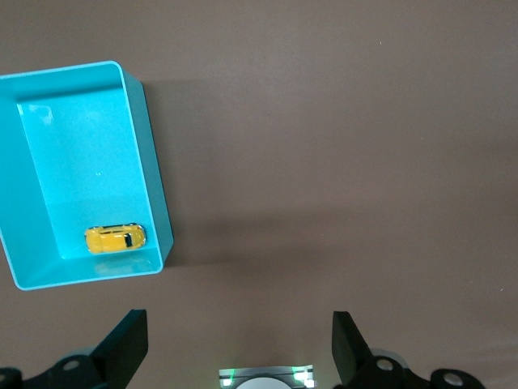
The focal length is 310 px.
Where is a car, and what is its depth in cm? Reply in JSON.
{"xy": [123, 237], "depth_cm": 55.7}
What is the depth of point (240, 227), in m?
0.590
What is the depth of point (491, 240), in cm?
59.9
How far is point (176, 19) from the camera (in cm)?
51.5
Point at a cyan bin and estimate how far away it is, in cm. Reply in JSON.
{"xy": [79, 170], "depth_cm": 56.5}
